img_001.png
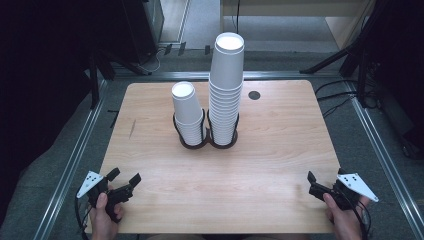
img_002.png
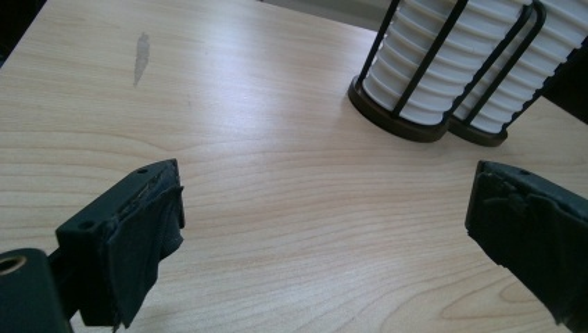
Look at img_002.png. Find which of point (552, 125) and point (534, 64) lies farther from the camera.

Point (552, 125).

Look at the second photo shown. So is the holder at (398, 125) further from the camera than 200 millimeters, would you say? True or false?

True.

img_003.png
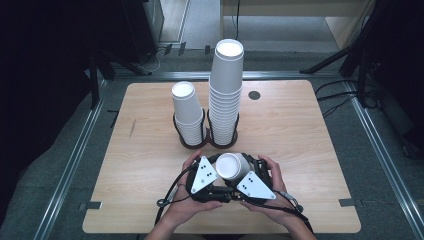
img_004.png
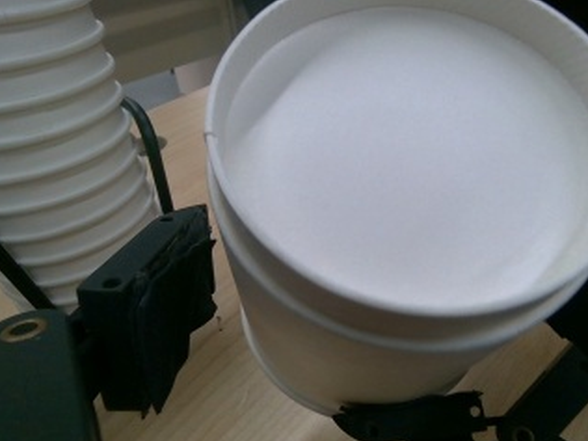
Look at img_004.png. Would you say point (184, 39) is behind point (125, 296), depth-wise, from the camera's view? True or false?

True.

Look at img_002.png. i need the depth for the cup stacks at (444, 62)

237 millimeters.

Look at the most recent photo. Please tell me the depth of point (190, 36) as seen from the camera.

1741 millimeters.

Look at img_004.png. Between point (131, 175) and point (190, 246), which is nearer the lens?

Point (190, 246).

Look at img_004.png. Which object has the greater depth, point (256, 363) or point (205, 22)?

Point (205, 22).

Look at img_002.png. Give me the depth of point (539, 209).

70 millimeters.

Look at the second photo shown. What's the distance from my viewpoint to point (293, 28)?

421 millimeters.

